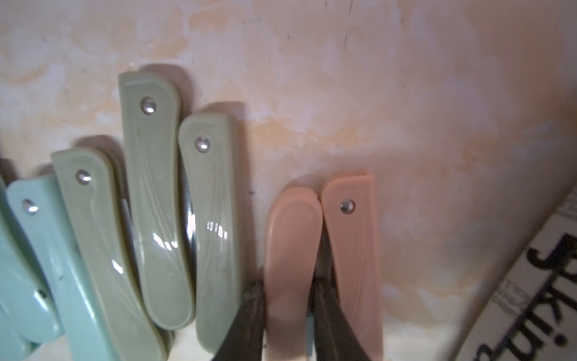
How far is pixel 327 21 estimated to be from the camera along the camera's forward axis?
7.9 centimetres

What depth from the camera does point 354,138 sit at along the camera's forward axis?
0.088m

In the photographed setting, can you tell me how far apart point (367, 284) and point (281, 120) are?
0.239ft

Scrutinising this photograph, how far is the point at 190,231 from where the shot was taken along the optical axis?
9.0 cm

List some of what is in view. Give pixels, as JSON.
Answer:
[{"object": "newspaper-print cylinder", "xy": [535, 285]}]

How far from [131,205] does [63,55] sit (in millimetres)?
62

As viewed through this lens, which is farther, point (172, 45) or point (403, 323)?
point (403, 323)

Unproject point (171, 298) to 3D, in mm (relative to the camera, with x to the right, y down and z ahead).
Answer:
(-51, 48, 91)

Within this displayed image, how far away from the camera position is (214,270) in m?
0.089

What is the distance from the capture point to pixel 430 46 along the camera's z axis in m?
0.081

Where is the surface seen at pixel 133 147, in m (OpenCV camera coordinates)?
(-0.060, -0.012, 0.079)

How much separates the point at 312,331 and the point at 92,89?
13.6 cm

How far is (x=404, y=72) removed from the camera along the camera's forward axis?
0.271ft

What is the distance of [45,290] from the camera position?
9.2 cm

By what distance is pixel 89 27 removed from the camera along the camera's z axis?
80 millimetres

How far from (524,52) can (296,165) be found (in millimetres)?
95
